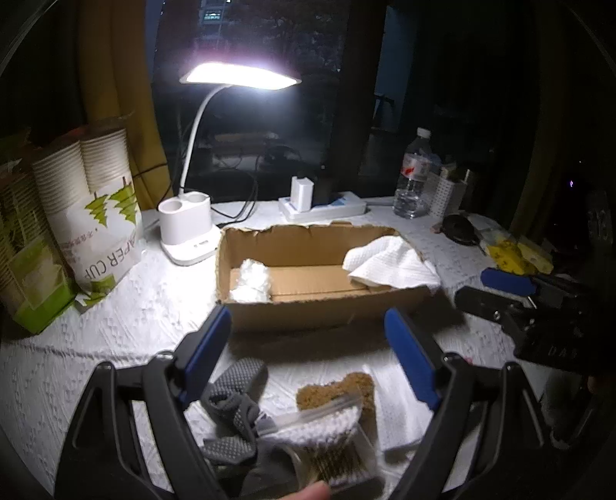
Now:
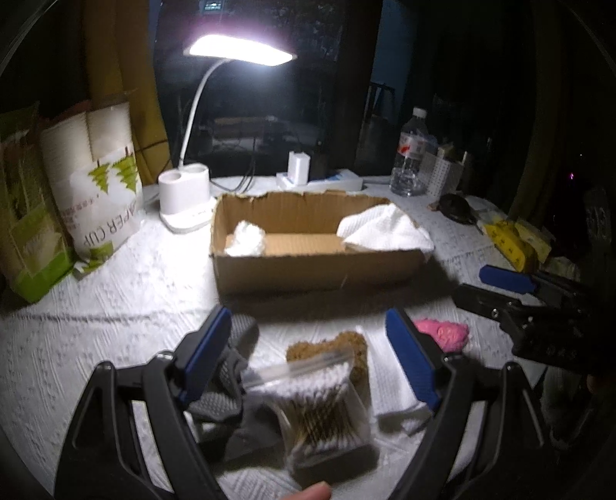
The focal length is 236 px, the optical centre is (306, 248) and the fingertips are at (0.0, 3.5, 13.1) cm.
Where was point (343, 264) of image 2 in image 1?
[350, 304]
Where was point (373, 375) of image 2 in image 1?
[380, 414]
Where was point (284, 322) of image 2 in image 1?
[292, 362]
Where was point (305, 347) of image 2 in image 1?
[315, 391]
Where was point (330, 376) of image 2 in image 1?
[340, 421]
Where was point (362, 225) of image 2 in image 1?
[368, 258]
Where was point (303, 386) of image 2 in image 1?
[315, 433]
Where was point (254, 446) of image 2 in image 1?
[269, 483]
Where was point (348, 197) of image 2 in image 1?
[354, 228]
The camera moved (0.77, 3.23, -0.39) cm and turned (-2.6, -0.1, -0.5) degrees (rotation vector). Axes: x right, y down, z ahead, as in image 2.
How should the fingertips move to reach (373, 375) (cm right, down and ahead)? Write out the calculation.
Same point in image 1: (380, 414)
Lens distortion: too large to triangulate
Depth ~ 17.9 cm
Right of the camera ~ 5.8 cm
Down from the camera ~ 11.2 cm
Offset = (right, down, depth) - fingertips = (5.8, 11.2, 17.9) - (0.0, 3.5, 13.1) = (5.8, 7.7, 4.8) cm
Between the fingers? no
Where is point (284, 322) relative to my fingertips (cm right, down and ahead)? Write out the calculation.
Same point in image 1: (292, 362)
Lens distortion: too large to triangulate
Depth ~ 23.7 cm
Right of the camera ~ -2.3 cm
Down from the camera ~ 7.8 cm
Offset = (right, down, depth) - fingertips = (-2.3, 7.8, 23.7) - (0.0, 3.5, 13.1) = (-2.3, 4.3, 10.6) cm
Between the fingers? no
